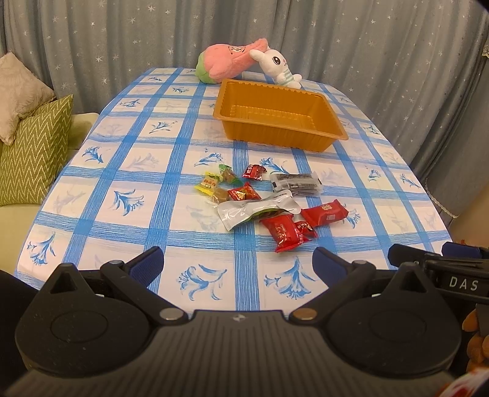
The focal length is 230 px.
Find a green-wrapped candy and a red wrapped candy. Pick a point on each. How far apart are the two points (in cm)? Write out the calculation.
Green-wrapped candy: pixel (228, 174), depth ≈ 35.9 cm
Red wrapped candy: pixel (245, 192), depth ≈ 33.7 cm
Gap in the image plane ≈ 3.9 cm
Depth gap = 35.9 − 33.7 = 2.2 cm
Total distance = √(gap in the image plane² + depth gap²) = √(3.9² + 2.2²) = 4.5 cm
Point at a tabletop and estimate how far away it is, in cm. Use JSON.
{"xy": [171, 195], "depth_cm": 34.0}
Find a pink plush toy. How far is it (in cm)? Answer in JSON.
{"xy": [228, 61], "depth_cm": 60.6}
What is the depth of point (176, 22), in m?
0.690
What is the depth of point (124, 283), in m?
0.073
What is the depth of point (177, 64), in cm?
82.9
